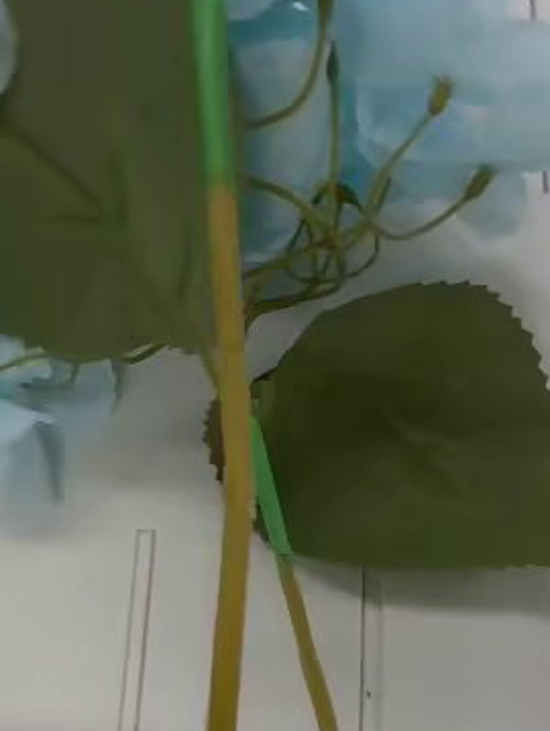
point (341,373) depth (centimeters)	21
depth reading for point (141,725) (centimeters)	20
point (469,453) depth (from camera) (centimeters)	21
distance from camera to point (408,365) (centimeters)	21
point (174,666) camera distance (centimeters)	20
point (141,725)–point (408,365) distance (centimeters)	12
depth reading for point (538,408) (centimeters)	21
